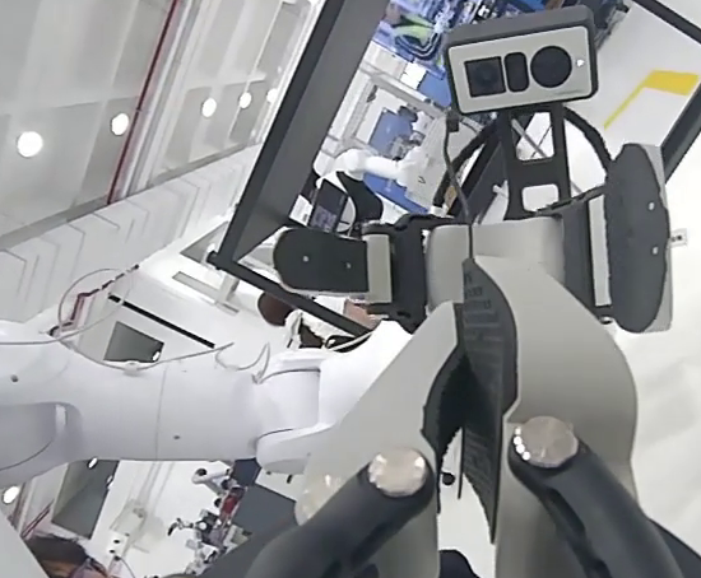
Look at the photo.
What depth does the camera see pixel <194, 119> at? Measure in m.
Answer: 5.70
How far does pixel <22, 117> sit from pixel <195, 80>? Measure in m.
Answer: 1.49
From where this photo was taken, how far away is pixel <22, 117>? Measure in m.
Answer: 4.33
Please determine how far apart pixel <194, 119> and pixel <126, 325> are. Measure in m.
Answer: 1.81
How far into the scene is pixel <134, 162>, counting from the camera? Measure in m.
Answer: 5.27
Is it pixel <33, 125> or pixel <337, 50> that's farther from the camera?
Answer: pixel <33, 125>
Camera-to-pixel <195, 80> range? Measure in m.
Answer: 5.45
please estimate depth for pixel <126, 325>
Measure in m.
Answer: 5.29
